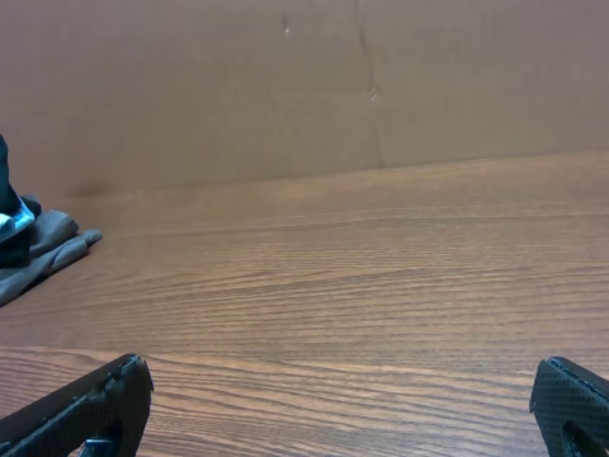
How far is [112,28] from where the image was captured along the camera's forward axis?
2.062 ft

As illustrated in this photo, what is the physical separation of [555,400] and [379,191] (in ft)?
1.624

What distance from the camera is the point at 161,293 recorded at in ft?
1.556

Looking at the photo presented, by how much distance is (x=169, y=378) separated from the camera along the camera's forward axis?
14.11 inches

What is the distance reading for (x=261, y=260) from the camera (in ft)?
1.582

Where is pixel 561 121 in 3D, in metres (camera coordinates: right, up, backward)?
(0.343, 0.143, -0.517)

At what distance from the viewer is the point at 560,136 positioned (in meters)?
0.528

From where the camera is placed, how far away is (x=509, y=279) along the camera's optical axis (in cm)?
35.6

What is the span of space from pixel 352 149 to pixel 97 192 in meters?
0.511

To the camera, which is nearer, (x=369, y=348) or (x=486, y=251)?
(x=369, y=348)

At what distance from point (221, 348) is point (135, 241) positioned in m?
0.298

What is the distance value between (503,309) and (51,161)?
823 mm

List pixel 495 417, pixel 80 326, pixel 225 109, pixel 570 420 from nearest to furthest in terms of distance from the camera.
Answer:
pixel 570 420 → pixel 495 417 → pixel 80 326 → pixel 225 109

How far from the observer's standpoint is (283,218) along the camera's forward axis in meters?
0.562

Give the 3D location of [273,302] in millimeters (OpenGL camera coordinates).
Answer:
(-30, -73, -412)

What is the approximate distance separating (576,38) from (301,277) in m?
0.435

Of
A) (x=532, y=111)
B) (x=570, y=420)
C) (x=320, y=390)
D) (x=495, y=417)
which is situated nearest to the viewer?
(x=570, y=420)

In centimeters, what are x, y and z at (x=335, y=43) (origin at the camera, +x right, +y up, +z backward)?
(4.3, 24.8, -55.0)

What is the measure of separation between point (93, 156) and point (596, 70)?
0.803 m

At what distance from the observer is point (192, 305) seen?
44.1 cm

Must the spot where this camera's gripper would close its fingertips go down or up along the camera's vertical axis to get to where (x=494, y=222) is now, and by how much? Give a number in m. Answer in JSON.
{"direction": "up", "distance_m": 0.041}

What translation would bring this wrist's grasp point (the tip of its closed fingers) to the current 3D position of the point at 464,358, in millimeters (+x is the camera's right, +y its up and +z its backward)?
(112, -63, -204)

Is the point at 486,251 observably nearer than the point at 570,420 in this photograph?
No

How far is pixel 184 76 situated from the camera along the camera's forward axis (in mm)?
637

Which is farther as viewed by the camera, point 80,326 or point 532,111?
point 532,111

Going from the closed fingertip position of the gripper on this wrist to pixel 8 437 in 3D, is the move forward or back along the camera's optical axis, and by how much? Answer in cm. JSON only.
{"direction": "back", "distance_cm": 3.3}

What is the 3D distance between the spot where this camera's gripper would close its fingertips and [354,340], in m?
0.257
